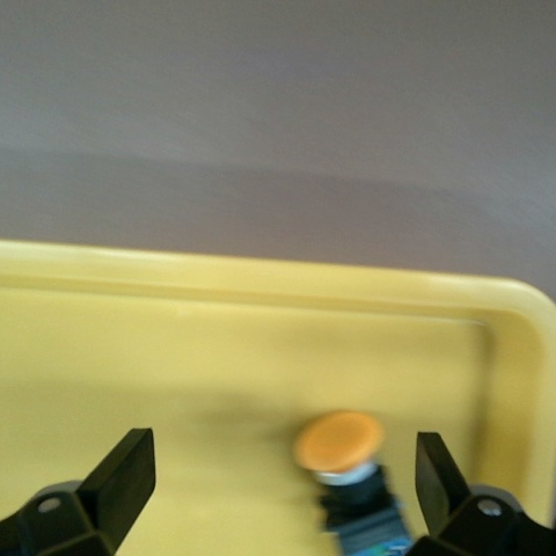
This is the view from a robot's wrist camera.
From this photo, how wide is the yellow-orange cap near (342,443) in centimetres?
4.1 centimeters
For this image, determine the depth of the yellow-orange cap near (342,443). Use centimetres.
20.2 centimeters
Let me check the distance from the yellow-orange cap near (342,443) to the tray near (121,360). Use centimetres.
11.1 centimeters
